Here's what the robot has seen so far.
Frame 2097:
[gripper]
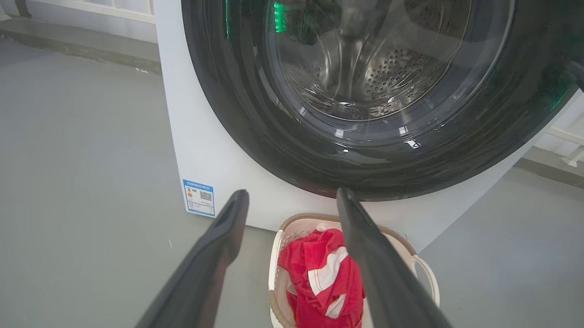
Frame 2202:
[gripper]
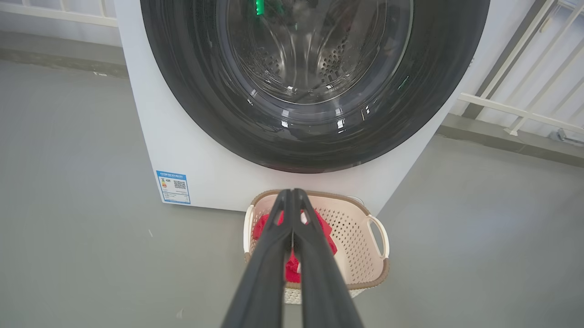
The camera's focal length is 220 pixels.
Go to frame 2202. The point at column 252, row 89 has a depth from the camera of forty-one centimetres.
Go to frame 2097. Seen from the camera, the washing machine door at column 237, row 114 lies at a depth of thirty-three centimetres.
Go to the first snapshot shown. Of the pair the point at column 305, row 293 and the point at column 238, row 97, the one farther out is the point at column 305, row 293.
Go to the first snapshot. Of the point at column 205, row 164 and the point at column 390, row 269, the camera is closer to the point at column 390, row 269.
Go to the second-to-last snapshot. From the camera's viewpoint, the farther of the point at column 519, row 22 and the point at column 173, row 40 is the point at column 173, row 40.
